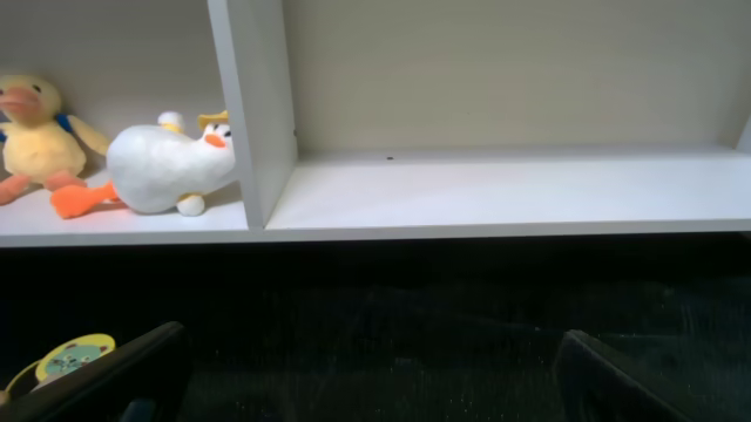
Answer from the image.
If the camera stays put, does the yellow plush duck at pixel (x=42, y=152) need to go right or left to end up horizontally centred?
right
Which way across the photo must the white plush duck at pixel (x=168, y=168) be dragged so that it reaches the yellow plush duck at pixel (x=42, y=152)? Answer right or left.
left
